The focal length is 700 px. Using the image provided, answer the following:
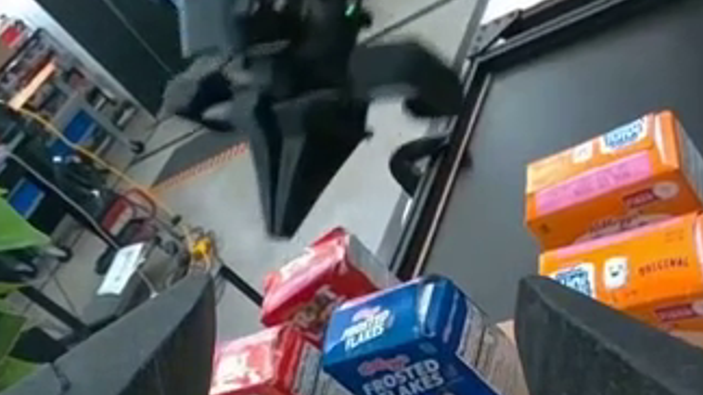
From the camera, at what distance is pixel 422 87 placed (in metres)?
0.351

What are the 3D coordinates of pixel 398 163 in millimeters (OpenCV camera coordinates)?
(50, -38, 791)

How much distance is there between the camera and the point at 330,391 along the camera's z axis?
429mm

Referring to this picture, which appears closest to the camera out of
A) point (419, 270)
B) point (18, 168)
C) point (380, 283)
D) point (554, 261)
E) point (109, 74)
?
point (554, 261)

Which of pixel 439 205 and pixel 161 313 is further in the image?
pixel 439 205

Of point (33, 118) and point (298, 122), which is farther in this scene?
point (33, 118)

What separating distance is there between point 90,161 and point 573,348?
372.9 cm

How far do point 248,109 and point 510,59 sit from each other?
47.9 centimetres

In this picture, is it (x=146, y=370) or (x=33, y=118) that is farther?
(x=33, y=118)

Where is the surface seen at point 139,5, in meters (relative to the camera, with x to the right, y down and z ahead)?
(-1.684, -1.523, 5.432)

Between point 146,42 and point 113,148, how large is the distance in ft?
2.976

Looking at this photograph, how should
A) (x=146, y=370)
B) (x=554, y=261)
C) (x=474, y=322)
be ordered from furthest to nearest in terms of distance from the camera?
(x=474, y=322) → (x=554, y=261) → (x=146, y=370)

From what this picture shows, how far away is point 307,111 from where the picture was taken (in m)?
0.376

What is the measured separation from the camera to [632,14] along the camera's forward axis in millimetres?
700

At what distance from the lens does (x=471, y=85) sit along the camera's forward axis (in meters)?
0.811

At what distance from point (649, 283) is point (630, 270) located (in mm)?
10

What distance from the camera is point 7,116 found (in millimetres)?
3249

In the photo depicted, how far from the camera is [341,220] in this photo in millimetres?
2682

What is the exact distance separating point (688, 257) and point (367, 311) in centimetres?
15.6

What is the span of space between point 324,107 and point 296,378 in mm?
159

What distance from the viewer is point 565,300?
0.097 m

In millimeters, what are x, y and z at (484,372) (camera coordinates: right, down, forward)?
(66, 87, 359)

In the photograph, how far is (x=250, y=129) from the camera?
1.310 feet
